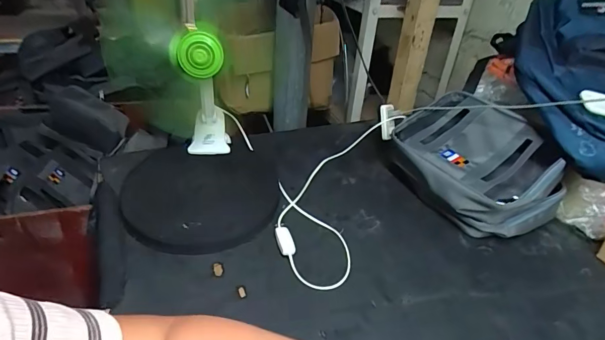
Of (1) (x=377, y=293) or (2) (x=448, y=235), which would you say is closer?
(1) (x=377, y=293)

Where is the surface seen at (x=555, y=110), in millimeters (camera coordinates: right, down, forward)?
(454, -106, 685)

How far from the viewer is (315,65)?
53.09 inches

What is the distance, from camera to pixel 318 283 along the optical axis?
0.58m

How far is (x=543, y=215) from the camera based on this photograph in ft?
2.31

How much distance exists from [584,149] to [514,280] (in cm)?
24.9

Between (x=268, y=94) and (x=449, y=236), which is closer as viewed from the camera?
(x=449, y=236)

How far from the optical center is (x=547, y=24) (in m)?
0.78

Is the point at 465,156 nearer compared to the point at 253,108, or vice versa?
the point at 465,156

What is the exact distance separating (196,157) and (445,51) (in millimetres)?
1160

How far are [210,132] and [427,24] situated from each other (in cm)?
76.8

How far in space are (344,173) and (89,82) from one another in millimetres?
1157

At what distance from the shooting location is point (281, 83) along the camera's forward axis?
121.3cm

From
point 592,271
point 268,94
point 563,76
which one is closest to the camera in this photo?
point 592,271

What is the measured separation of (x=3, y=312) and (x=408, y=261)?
21.41 inches

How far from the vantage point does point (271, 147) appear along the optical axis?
856 mm

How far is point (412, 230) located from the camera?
694mm

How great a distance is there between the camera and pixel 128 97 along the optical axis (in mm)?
1418

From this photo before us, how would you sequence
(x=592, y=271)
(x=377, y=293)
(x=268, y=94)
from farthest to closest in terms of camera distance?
(x=268, y=94)
(x=592, y=271)
(x=377, y=293)

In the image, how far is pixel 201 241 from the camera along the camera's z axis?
61.3 cm

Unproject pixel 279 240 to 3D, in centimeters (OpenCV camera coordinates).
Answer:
(-3.8, 11.6, 62.8)

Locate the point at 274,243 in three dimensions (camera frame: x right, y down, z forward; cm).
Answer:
(-4.7, 12.2, 63.7)

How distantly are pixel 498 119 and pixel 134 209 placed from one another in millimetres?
706
